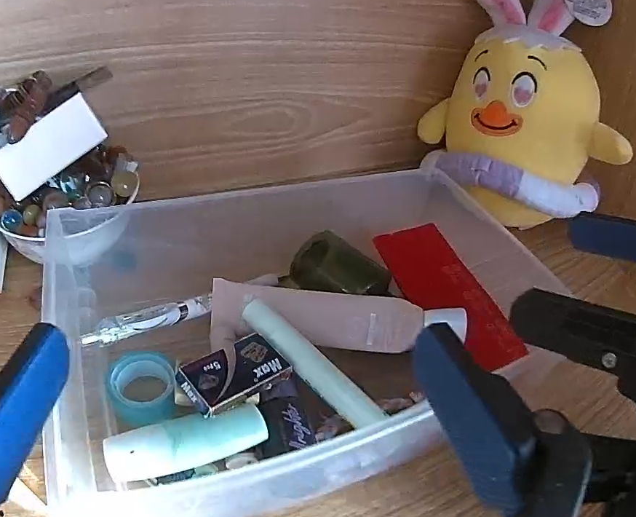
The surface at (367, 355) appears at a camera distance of 25 centimetres.
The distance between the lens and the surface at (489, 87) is 34 centimetres.
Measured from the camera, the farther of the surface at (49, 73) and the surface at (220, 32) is the surface at (220, 32).
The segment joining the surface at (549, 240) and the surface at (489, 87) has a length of 16 centimetres.
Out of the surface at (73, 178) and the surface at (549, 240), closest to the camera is the surface at (73, 178).
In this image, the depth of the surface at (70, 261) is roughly 23 centimetres.
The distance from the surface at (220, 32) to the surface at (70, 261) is 20 centimetres.
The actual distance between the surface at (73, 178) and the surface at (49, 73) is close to 8 centimetres.
